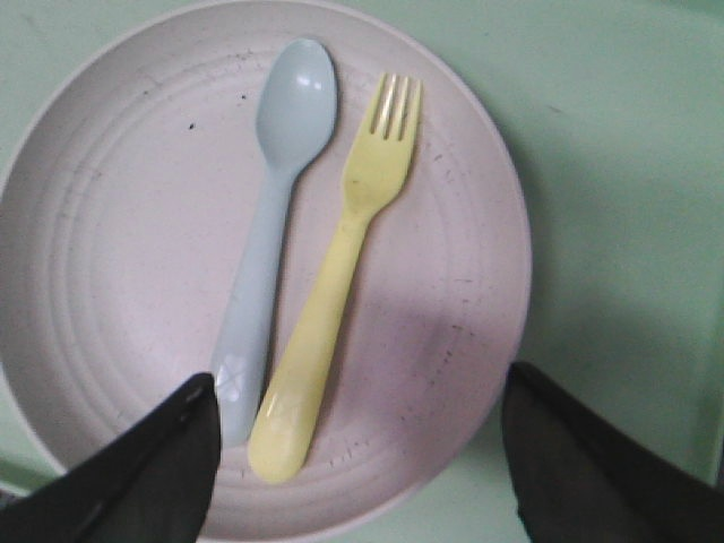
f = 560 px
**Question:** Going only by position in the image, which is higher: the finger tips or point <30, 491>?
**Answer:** The finger tips.

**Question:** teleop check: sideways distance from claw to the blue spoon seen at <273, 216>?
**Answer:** Left by 3.7 cm.

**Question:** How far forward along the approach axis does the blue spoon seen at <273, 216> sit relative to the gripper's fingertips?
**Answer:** About 10.9 cm.

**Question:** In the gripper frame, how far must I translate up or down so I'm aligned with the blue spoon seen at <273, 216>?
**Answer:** Up by 1.0 cm.

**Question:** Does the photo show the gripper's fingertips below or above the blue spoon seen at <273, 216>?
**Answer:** Below.

